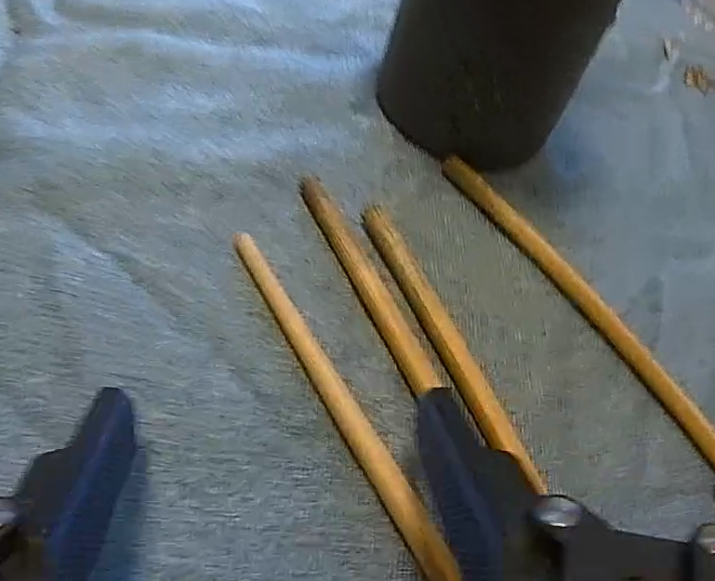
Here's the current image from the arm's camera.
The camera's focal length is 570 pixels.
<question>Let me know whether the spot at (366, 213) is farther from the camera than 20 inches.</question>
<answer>No.</answer>
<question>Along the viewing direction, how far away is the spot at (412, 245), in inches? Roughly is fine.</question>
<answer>Depth: 7 inches.</answer>
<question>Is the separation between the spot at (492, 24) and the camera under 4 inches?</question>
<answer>No.</answer>
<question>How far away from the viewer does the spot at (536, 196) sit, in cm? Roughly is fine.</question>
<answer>The spot at (536, 196) sits about 21 centimetres away.</answer>
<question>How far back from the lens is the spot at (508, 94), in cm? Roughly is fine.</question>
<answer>I'd estimate 18 centimetres.</answer>
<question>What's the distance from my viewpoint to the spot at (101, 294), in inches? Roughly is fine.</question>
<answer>The camera is 6 inches from the spot at (101, 294).</answer>
